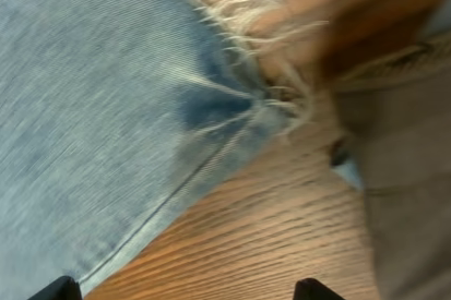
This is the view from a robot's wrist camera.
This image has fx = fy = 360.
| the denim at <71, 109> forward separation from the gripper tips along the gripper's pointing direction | 8.3 centimeters |
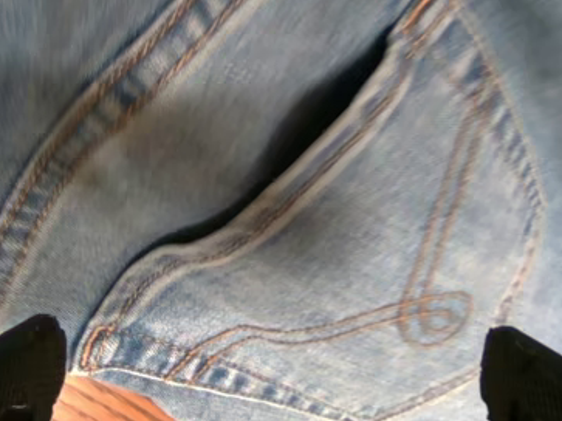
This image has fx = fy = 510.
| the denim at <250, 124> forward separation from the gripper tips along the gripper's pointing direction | 10.1 centimeters |
